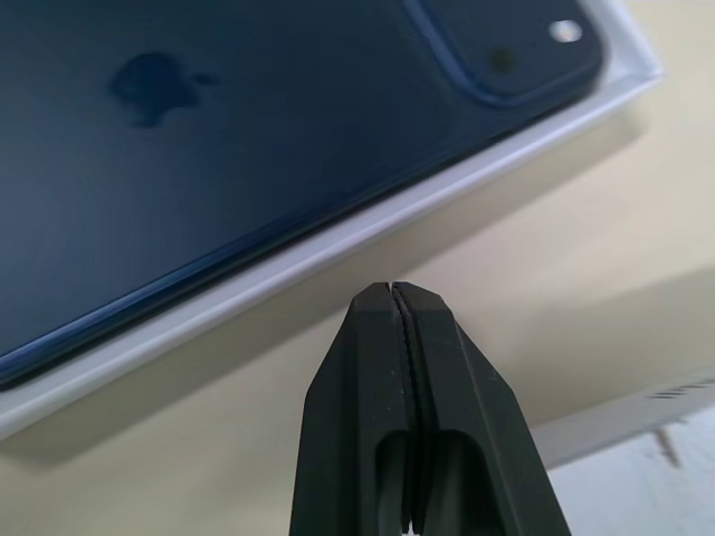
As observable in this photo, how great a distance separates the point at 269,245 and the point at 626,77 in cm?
9.0

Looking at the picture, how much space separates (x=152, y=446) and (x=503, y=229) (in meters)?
0.10

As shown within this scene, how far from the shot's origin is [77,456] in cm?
9.4

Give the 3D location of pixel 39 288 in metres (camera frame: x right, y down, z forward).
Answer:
(-0.058, 0.004, 0.082)

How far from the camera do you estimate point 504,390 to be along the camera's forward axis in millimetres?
68

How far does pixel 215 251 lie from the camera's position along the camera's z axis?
3.37 inches

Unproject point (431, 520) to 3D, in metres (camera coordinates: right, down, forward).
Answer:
(0.012, 0.037, 0.064)

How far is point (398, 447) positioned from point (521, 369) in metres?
0.06

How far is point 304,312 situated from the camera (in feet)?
0.32

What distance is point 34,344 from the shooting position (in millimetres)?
81

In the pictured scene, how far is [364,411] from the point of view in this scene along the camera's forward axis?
60 millimetres

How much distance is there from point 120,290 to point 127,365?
1.6 cm

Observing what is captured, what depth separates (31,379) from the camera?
82mm

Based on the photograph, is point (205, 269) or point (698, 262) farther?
point (698, 262)

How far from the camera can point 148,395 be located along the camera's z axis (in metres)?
0.10

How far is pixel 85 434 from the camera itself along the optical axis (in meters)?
0.09

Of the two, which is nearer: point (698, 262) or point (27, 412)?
point (27, 412)

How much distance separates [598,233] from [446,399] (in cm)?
7.8

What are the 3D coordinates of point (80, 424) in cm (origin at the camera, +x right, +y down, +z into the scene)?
(-5.8, 3.4, 9.4)

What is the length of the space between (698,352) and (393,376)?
89 mm
